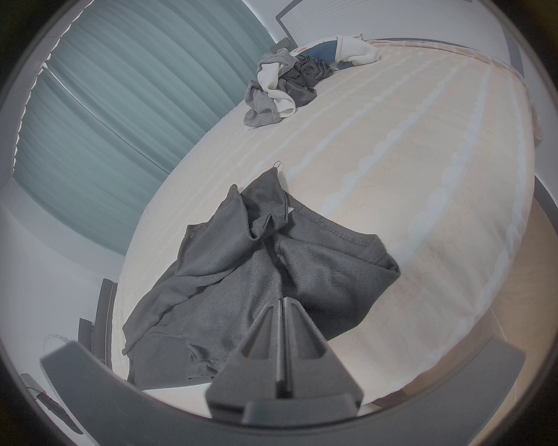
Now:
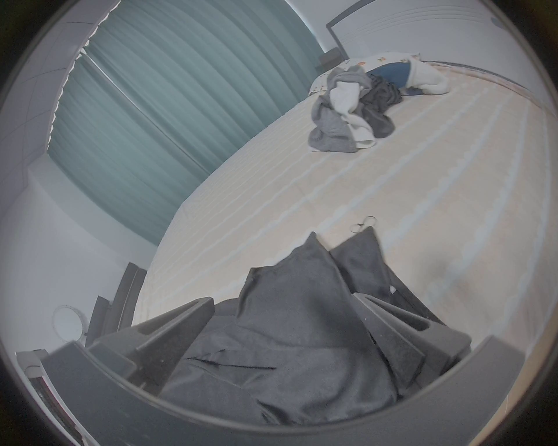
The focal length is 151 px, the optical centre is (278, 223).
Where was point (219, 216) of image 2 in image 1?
[174, 203]
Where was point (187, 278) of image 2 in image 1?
[148, 263]
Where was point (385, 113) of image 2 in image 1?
[313, 87]
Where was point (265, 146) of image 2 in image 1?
[216, 136]
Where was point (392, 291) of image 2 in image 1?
[290, 210]
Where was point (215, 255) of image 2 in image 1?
[169, 234]
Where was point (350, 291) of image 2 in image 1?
[254, 218]
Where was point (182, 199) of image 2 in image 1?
[146, 204]
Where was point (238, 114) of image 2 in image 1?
[193, 110]
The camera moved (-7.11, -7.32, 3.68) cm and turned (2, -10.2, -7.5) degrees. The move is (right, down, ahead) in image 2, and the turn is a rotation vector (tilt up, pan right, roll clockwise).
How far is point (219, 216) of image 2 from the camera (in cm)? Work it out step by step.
In image 1: (174, 203)
Lens distortion: too large to triangulate
Estimated depth ≈ 49.3 cm
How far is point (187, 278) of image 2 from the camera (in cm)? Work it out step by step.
In image 1: (148, 263)
Lens distortion: too large to triangulate
Estimated depth ≈ 39.0 cm
